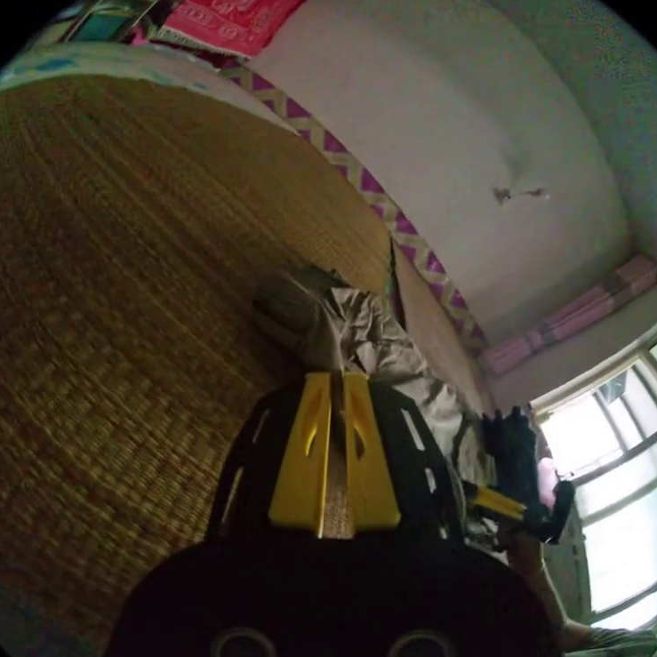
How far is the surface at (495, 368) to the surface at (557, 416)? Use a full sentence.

The segment joining the surface at (495, 368) and the surface at (557, 416) has a length of 0.8 m.

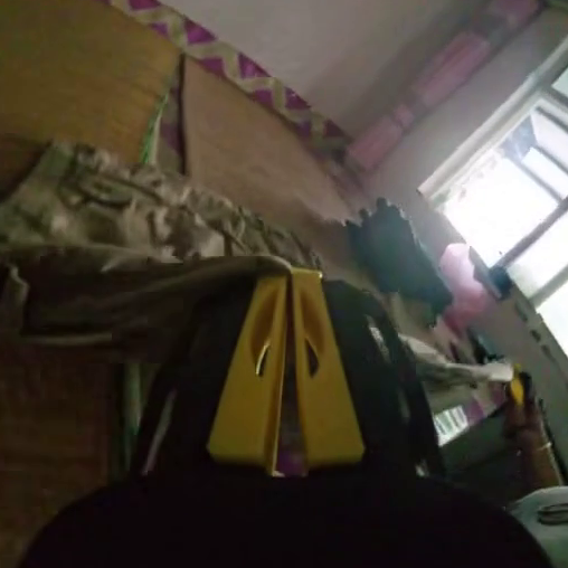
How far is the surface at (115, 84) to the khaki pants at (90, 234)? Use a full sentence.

The segment joining the surface at (115, 84) and the khaki pants at (90, 234) has a length of 0.6 m.

